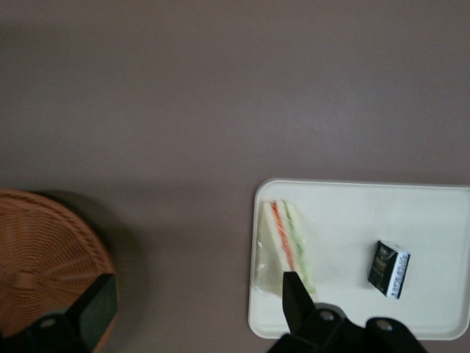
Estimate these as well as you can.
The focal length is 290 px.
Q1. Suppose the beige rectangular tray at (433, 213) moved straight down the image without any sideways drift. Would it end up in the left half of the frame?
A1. no

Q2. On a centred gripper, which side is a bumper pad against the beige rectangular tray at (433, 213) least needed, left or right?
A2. left

